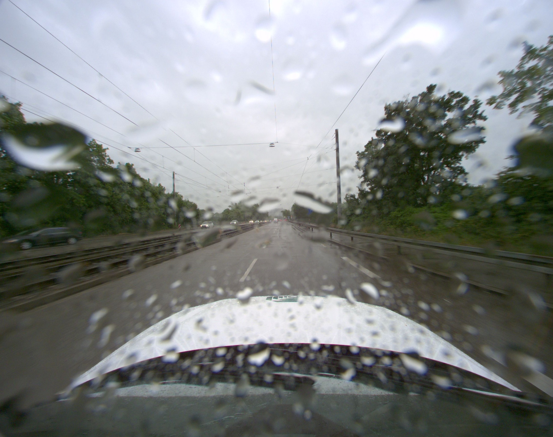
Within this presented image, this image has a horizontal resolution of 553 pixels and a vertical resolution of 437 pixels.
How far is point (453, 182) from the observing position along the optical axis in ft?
45.6

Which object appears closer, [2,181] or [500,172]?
[500,172]

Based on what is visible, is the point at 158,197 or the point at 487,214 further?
the point at 158,197

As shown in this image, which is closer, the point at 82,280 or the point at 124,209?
the point at 82,280

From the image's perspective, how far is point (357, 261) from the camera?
23.6ft

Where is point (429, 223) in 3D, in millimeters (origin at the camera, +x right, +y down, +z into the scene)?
(8022, 351, 11131)

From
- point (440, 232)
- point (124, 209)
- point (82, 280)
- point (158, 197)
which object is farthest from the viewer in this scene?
point (158, 197)

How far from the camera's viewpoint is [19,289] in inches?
169

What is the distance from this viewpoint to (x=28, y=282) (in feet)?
16.8

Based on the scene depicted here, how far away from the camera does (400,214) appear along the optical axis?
44.1ft

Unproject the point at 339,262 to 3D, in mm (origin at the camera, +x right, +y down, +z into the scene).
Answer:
(2021, 1523, 7061)

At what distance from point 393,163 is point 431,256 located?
9.07m

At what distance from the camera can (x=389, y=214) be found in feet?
51.3

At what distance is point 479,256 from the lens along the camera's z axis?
4840 mm

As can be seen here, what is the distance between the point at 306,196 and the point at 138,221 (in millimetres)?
26336

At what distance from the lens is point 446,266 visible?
18.7ft

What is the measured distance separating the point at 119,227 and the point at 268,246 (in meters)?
27.7

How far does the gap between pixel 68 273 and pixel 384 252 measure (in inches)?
419

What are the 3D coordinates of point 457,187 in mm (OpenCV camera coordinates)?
(11139, -1828, 12987)

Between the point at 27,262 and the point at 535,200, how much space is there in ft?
56.3

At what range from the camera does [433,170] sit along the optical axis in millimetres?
14891

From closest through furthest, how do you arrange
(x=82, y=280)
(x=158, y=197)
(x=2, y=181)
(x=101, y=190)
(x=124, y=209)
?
(x=82, y=280)
(x=2, y=181)
(x=101, y=190)
(x=124, y=209)
(x=158, y=197)

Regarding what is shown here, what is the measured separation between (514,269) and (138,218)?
37726mm
